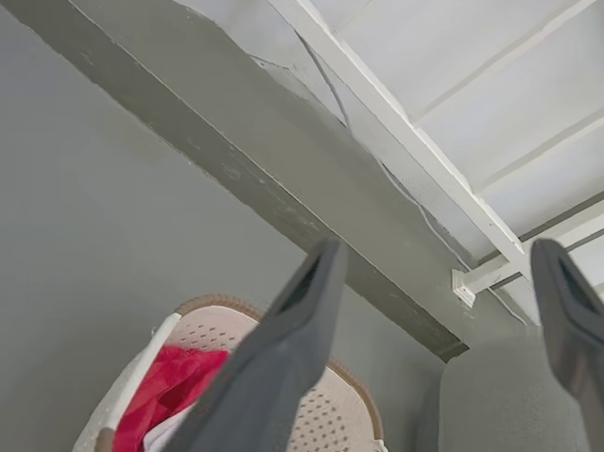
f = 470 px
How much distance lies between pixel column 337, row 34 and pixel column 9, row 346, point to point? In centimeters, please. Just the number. 59.4
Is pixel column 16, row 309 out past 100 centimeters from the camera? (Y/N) N
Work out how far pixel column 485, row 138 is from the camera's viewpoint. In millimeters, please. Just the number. 1043
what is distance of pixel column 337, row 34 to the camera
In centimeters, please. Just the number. 75.3
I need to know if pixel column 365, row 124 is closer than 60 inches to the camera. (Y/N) Y
